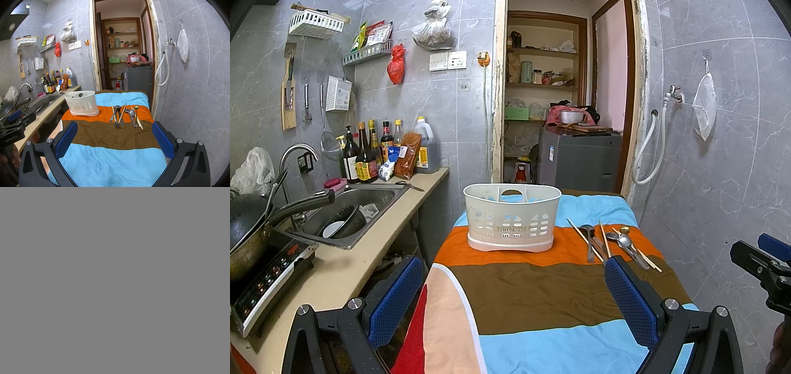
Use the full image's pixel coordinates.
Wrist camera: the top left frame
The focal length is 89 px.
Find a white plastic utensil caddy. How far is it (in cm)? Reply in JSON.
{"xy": [81, 103], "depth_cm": 43.3}
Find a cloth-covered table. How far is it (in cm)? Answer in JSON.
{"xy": [112, 138], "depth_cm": 32.5}
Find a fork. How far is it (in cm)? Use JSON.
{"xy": [117, 124], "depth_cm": 39.9}
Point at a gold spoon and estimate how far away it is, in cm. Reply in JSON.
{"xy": [136, 108], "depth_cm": 50.7}
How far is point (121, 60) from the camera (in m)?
2.058
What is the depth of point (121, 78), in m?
1.978
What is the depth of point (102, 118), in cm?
44.9
